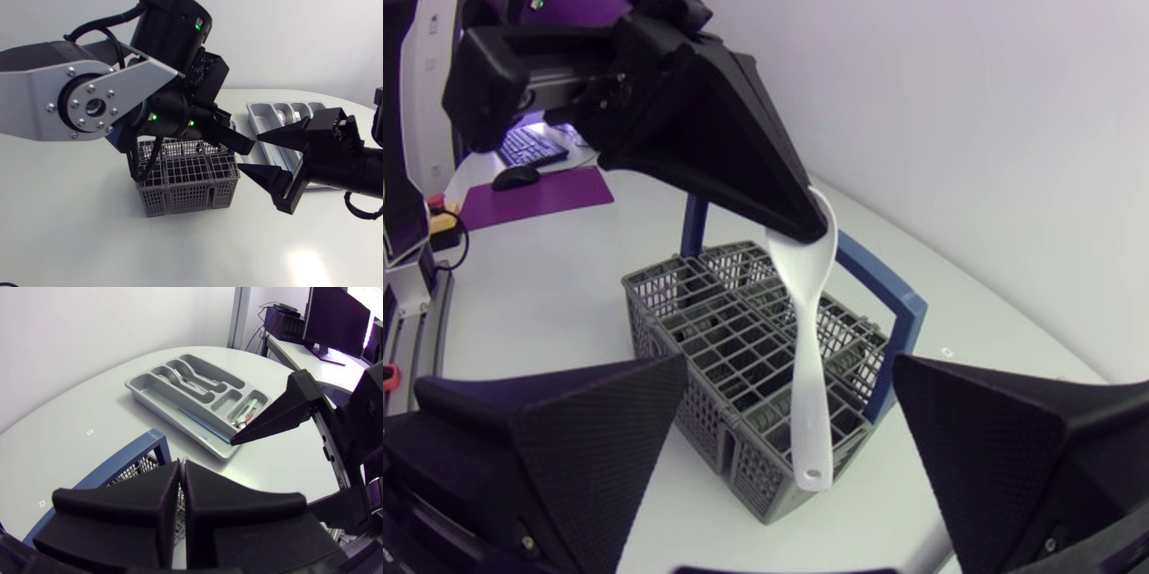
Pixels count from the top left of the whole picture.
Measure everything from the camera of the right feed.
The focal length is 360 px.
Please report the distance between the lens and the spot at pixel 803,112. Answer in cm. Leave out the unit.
96.4
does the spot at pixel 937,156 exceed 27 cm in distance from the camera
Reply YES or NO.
YES.
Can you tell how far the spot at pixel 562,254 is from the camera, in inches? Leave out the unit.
19.9
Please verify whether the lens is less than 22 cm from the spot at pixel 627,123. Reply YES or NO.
YES.
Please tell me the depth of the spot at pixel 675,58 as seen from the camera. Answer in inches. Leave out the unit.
3.3
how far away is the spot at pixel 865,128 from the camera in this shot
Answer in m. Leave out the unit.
0.803
